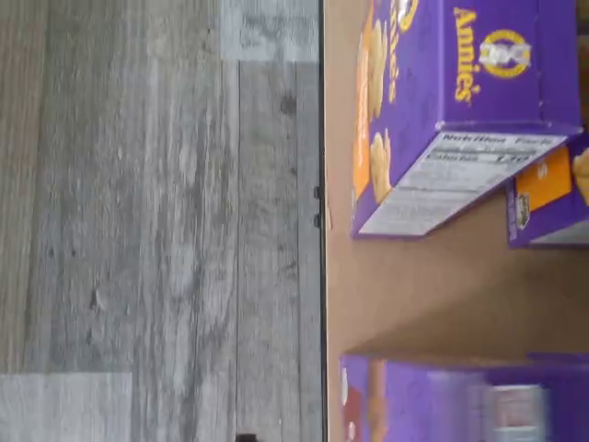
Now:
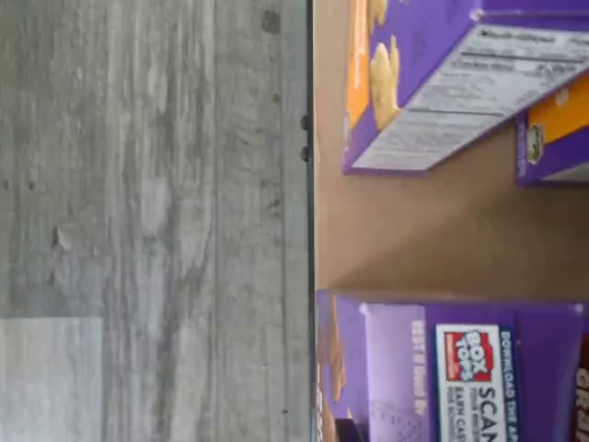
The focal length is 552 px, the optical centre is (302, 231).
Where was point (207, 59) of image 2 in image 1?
[231, 139]
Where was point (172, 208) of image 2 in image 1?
[198, 271]
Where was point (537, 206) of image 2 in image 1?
[530, 268]
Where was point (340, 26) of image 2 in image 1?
[347, 111]
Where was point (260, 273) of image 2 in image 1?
[278, 331]
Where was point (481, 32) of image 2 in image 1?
[446, 137]
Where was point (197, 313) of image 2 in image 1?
[218, 368]
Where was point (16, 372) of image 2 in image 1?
[53, 423]
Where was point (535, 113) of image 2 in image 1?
[520, 183]
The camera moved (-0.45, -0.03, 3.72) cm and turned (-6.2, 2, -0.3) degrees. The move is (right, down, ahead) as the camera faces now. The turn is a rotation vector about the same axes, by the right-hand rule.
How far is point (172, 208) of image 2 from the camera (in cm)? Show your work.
Match in image 1: (198, 271)
Lens distortion: small
Without the rotation = (198, 271) rotated by (6.2, -2, 0.3) degrees = (178, 211)
Disparity in x = 178 - 172 = 6 px, too small to triangulate
Estimated depth ≈ 38.6 cm
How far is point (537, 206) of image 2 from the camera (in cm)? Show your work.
Match in image 1: (530, 268)
Lens distortion: small
Without the rotation = (530, 268) rotated by (6.2, -2, 0.3) degrees = (507, 209)
Disparity in x = 507 - 537 = -30 px
Pixels from centre = 507 - 302 = 205 px
Depth = (focal length * move right - pixels from centre * move ahead) / disparity = (552 * (-0.45) - 205 * 3.72) / (-30) = (-248.4 - 762.6) / (-30) = -1011 / (-30) = 33.7 cm
